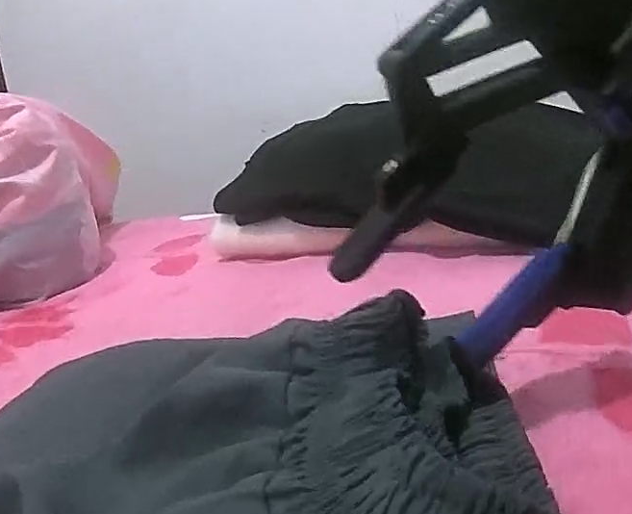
Q1. How far does the surface at [76, 501] sit from the surface at [476, 310]?
A1. About 9.3 inches.

Q2. 20 inches: is the surface at [76, 501] farther than that from the camera? Write 1 for yes and 0 for no.
A2. 0

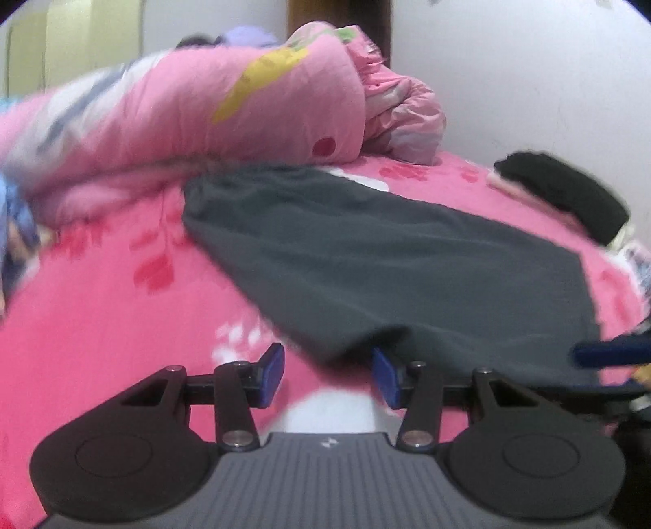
Q3. How far does the pink flowered bedsheet seen at [121, 325] sit from the bunched pink quilt seen at [203, 109]?
A3. About 13.7 inches.

Q4. 23 inches: is the bunched pink quilt seen at [203, 109] farther than that from the camera? Write 1 for yes and 0 for no.
A4. 0

